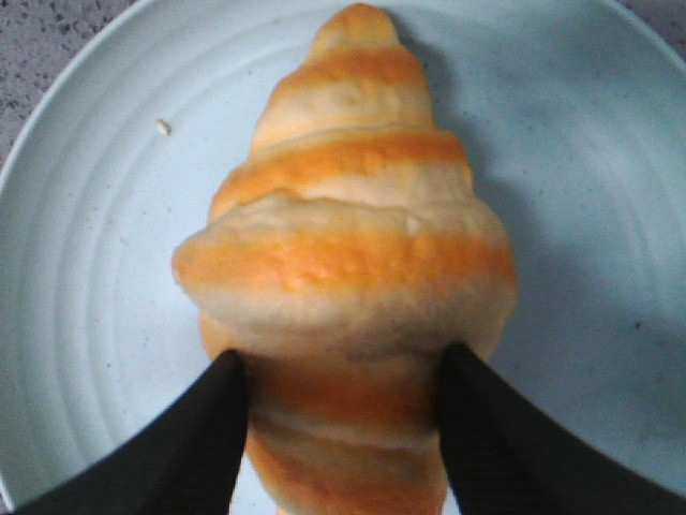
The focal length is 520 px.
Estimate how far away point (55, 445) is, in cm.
14.9
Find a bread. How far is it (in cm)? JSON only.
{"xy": [347, 268], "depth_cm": 10.4}
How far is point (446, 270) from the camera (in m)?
0.109
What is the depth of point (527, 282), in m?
0.152
